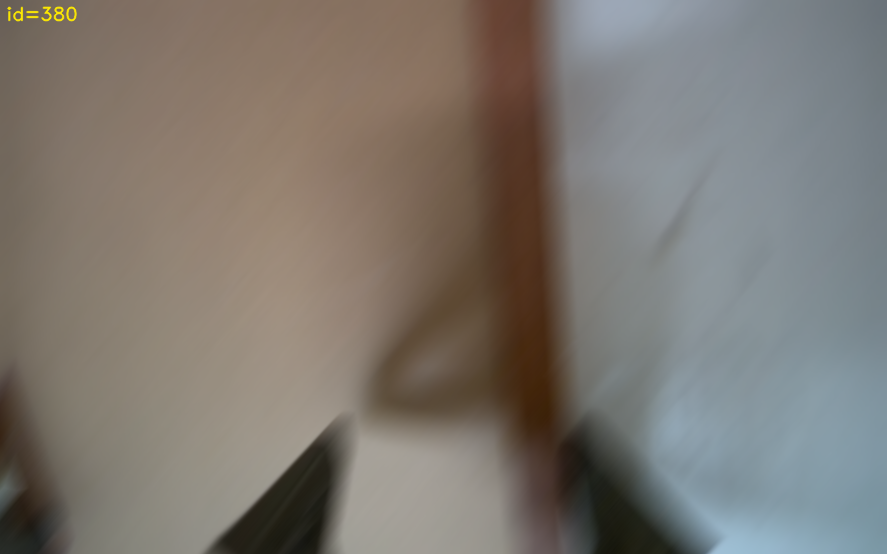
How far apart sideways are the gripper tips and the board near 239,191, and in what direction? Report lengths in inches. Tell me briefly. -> Estimate: 3.0 inches left.
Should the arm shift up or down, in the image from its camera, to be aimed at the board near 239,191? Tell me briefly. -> Up, as the camera sees it.
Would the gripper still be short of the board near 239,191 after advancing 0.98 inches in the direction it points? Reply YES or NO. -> YES
